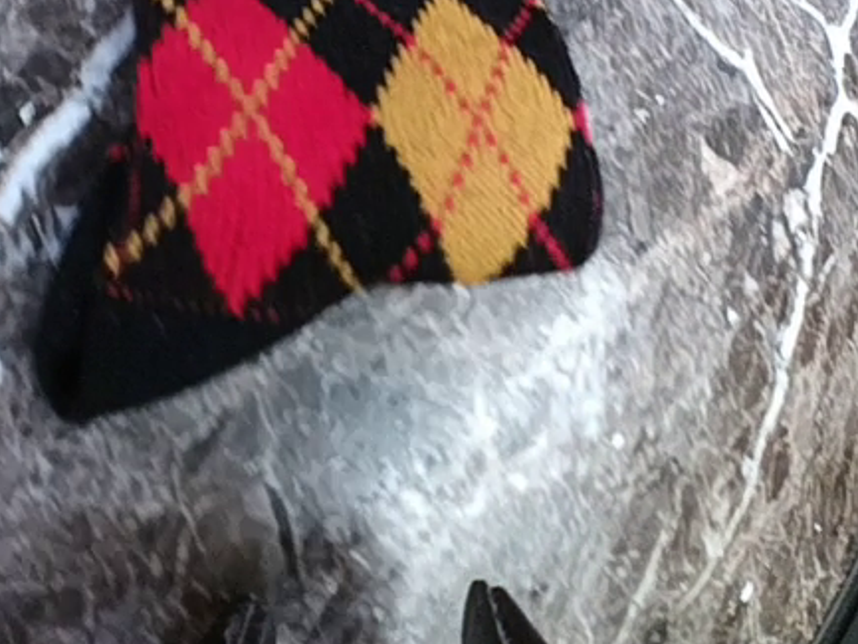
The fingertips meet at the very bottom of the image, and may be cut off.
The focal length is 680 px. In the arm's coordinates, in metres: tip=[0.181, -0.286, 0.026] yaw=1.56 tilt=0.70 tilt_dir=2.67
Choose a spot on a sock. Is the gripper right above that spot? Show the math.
Sock: at (363, 113)
Spot straight below the gripper: (335, 592)
Gap right in the picture ~ 0.004 m
Gap up in the picture ~ 0.083 m
Picture right, in the arm's axes = (cos(yaw), sin(yaw)) = (cos(1.56), sin(1.56)) = (0.011, 1.000)
Picture up, in the arm's axes = (-sin(yaw), cos(yaw)) = (-1.000, 0.011)
Move = gap right * picture right + gap up * picture up = 0.004 * (0.011, 1.000) + 0.083 * (-1.000, 0.011) = (-0.083, 0.005) m
Target = tip + move = (0.181, -0.286) + (-0.083, 0.005) = (0.098, -0.281) m
Length of the move = sqrt((-0.083)**2 + 0.005**2) = 0.083 m
Lined up (within 0.02 m)? 0.083 >= 0.02, so no
